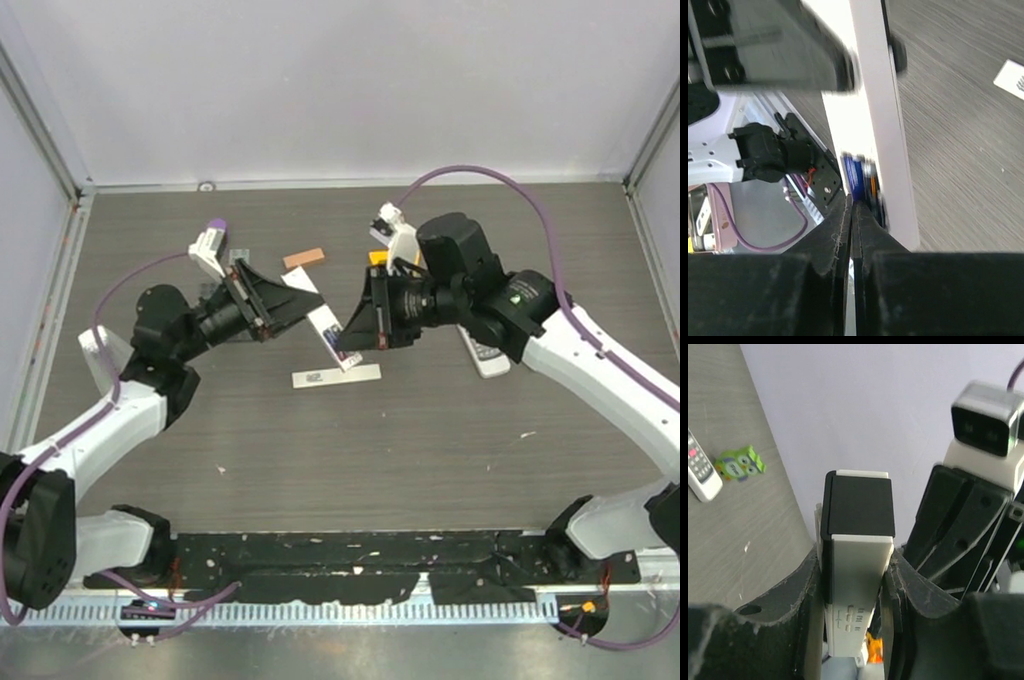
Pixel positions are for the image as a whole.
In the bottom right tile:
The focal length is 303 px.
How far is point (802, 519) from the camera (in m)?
0.81
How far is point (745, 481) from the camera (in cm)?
57.2
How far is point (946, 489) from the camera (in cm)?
21.3
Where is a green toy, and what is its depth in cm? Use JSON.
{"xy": [741, 463], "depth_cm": 48.8}
